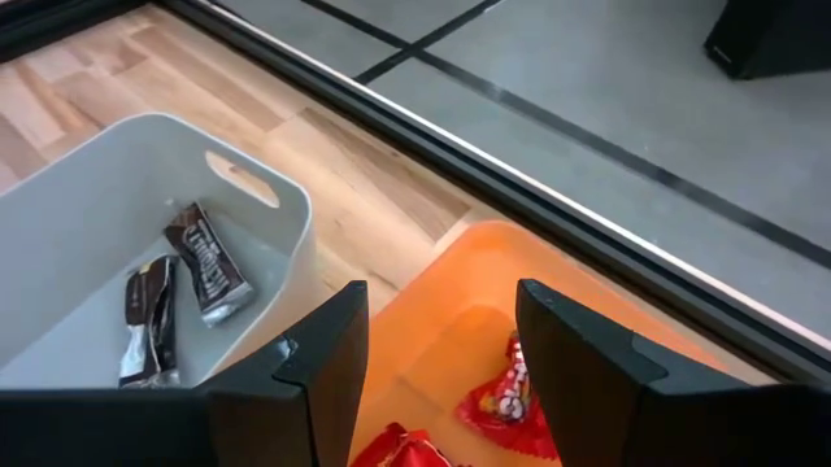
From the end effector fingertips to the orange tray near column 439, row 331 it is five inches.
